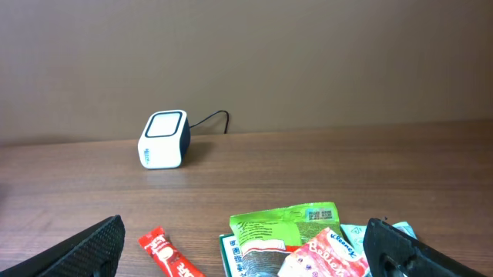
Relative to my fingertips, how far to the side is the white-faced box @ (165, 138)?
left 16.2cm

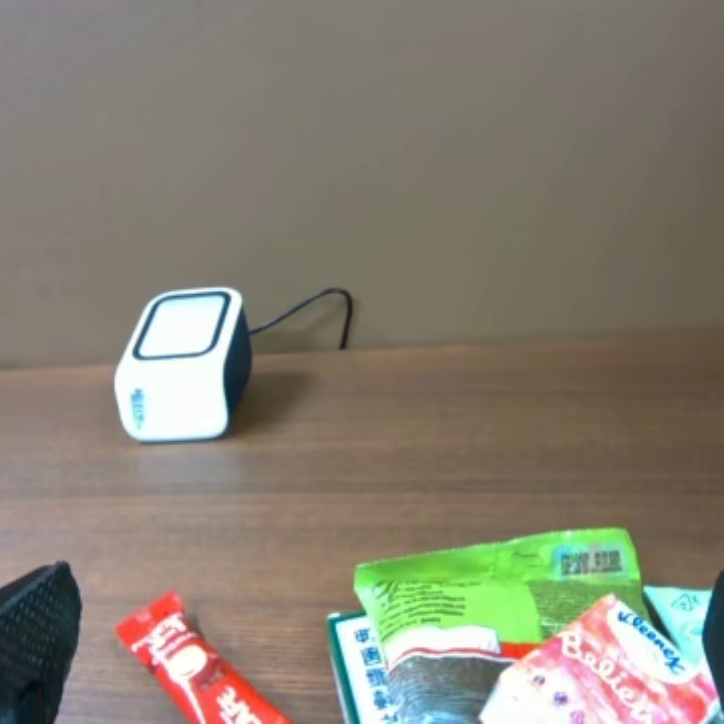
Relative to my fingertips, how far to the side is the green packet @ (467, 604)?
right 3.1cm

